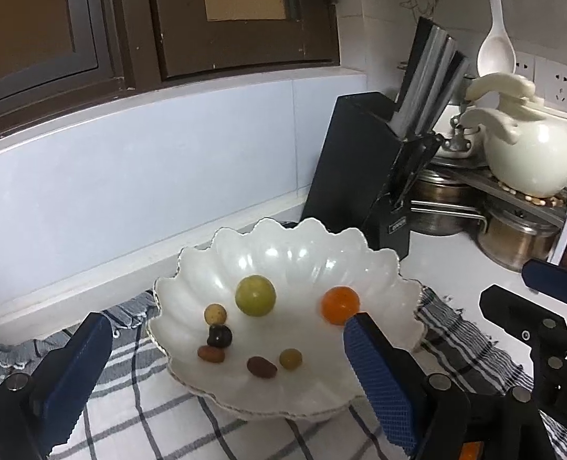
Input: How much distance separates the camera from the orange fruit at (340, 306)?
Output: About 34.8 centimetres
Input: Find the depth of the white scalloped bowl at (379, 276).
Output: About 37.6 centimetres
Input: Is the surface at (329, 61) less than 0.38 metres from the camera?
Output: No
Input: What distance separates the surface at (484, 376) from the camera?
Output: About 28.4 centimetres
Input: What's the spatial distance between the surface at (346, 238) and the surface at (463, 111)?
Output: About 27.8 centimetres
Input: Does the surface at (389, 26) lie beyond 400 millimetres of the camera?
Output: Yes
